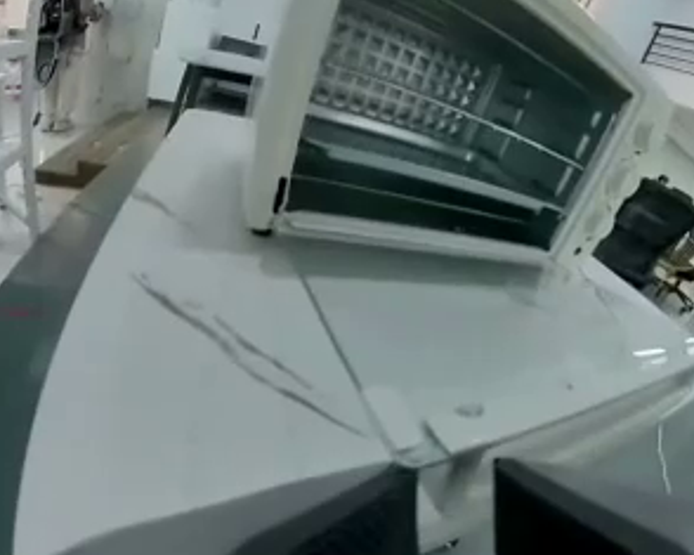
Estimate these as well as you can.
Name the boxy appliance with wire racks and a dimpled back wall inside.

It is a countertop oven.

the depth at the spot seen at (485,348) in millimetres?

roughly 252 mm

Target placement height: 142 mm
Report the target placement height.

The target placement height is 142 mm.

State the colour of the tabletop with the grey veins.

The tabletop is white.

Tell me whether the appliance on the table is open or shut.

The appliance is open.

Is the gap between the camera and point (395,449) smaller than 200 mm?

yes

